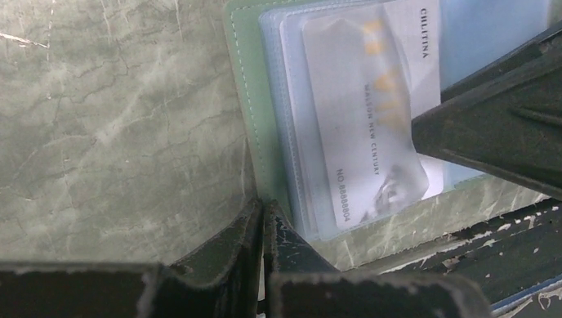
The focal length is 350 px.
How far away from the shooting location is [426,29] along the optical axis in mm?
135

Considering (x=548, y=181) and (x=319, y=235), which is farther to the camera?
(x=319, y=235)

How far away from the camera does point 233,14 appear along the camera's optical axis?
12.8 cm

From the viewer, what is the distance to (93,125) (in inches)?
4.83

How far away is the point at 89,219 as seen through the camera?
0.131m

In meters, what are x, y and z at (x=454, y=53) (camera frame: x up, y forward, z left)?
(0.045, 0.152, -0.075)

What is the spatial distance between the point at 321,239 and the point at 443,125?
0.215 feet

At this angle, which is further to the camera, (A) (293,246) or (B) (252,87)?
(B) (252,87)

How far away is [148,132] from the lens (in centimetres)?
13.0

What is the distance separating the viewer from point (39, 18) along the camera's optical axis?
0.109 metres

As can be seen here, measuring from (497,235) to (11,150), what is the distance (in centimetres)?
24.8

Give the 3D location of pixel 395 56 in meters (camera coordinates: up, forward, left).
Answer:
(0.038, 0.134, -0.043)

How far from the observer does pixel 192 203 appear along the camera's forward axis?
143 millimetres

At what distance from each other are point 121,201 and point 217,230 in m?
0.040

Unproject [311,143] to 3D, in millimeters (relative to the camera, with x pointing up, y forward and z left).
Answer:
(6, 135, -12)

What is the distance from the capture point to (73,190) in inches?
4.97

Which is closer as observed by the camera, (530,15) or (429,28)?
(429,28)

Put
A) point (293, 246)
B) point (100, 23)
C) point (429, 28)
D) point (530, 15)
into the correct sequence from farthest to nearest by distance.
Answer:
1. point (530, 15)
2. point (429, 28)
3. point (100, 23)
4. point (293, 246)

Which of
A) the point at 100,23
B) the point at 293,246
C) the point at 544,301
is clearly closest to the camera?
the point at 293,246

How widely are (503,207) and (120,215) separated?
209 mm

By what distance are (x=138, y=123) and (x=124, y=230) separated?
0.140ft

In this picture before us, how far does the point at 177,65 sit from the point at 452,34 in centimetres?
11.3

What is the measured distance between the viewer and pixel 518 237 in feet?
0.728
